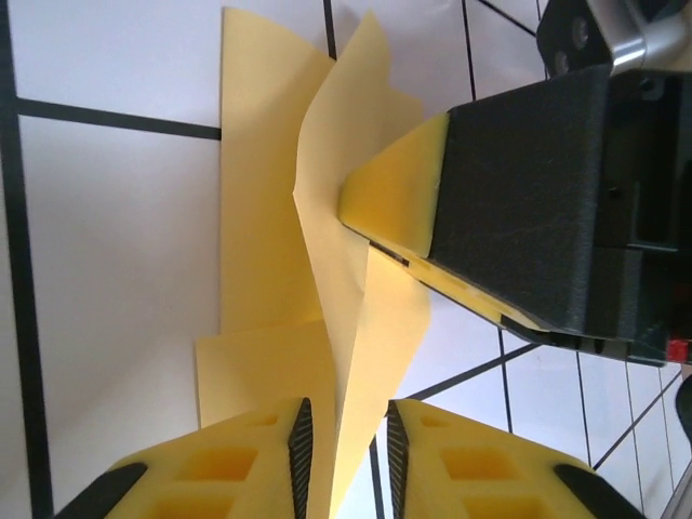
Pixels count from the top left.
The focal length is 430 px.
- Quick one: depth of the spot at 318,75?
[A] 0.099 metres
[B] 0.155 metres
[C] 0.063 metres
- [B] 0.155 metres
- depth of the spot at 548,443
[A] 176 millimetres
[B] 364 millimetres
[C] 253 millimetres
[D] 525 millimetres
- [C] 253 millimetres
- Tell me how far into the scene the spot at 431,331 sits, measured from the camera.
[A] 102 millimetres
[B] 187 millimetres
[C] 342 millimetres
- [B] 187 millimetres
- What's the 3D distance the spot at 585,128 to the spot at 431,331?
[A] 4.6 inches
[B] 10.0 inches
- [A] 4.6 inches
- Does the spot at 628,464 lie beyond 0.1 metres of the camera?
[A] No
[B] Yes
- [B] Yes
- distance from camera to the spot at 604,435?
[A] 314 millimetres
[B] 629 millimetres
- [A] 314 millimetres
